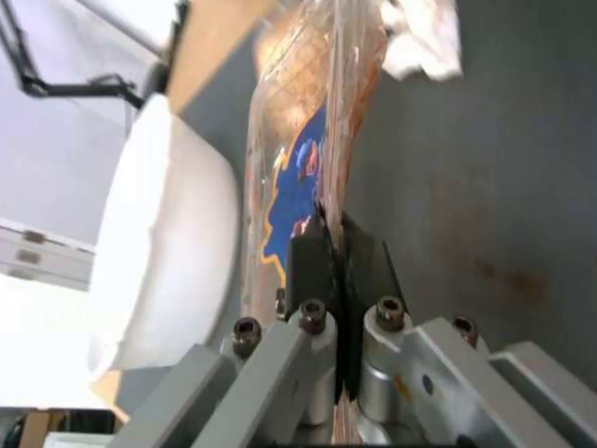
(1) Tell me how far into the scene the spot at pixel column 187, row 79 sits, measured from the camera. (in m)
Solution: 0.661
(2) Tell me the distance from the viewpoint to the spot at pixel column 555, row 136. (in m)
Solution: 0.151
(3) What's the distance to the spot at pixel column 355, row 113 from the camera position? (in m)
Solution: 0.136
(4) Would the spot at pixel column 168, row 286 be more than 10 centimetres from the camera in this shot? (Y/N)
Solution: Y
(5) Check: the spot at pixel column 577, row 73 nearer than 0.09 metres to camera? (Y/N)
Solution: N
